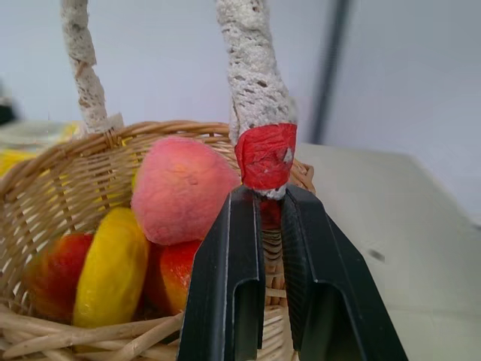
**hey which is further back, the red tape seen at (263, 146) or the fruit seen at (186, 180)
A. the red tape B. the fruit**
B

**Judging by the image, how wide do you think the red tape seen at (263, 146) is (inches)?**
0.6in

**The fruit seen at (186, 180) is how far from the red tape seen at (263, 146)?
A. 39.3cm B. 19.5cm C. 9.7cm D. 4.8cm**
C

